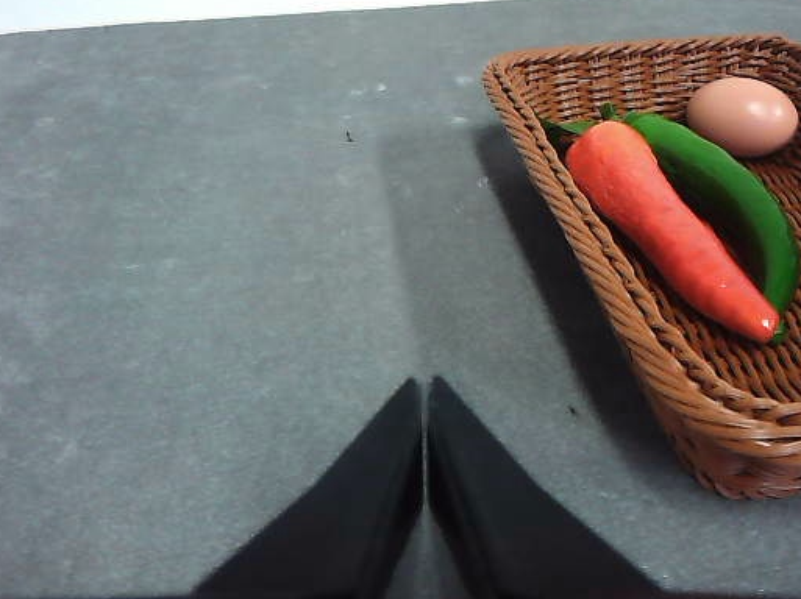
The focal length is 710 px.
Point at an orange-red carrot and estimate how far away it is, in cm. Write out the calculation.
Position in the image: (612, 167)
Endpoints: (648, 258), (699, 218)
Apparent size = √((699 − 648)² + (258 − 218)²) = 65 px
True size ≈ 2.8 cm
Distance = focal length × true size / apparent size = 710 × 2.8 / 65 = 30.6 cm
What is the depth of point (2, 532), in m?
0.239
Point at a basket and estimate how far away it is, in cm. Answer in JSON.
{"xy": [800, 414], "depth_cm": 18.7}
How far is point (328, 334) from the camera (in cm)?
31.6
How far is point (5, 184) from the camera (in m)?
0.438
